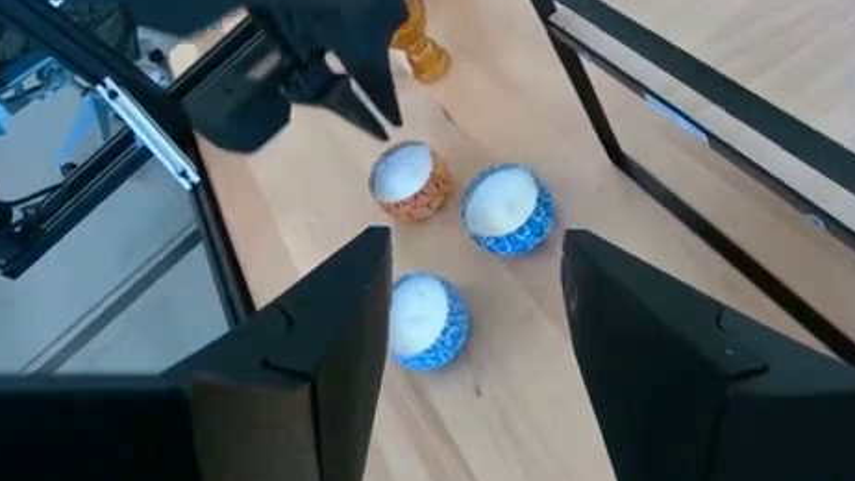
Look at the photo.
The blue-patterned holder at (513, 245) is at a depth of 40.0 cm.
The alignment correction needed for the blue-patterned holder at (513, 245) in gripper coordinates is 4.6 cm right and 14.2 cm down.
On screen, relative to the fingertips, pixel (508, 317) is lower.
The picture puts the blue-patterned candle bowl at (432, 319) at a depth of 38.9 cm.
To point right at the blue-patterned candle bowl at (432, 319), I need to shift 0.8 cm left and 18.2 cm down.
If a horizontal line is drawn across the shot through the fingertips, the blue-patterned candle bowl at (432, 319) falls below it.
